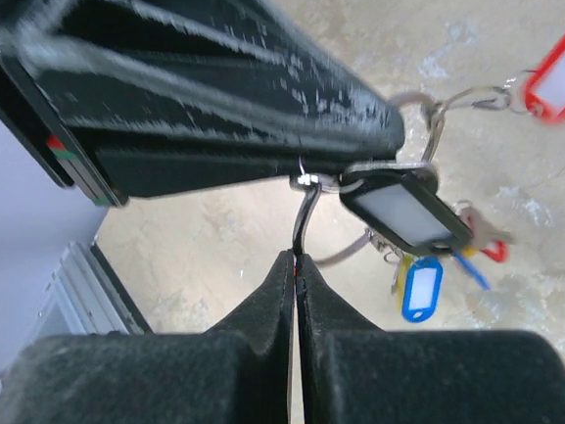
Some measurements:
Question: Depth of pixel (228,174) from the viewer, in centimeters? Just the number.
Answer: 10.5

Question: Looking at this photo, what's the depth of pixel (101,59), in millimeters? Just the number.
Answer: 78

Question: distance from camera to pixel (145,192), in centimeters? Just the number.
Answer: 11.7

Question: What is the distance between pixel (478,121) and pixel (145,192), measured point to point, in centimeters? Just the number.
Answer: 29.1

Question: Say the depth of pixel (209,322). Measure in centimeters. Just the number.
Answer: 43.5

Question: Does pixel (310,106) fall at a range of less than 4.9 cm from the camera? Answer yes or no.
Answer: no

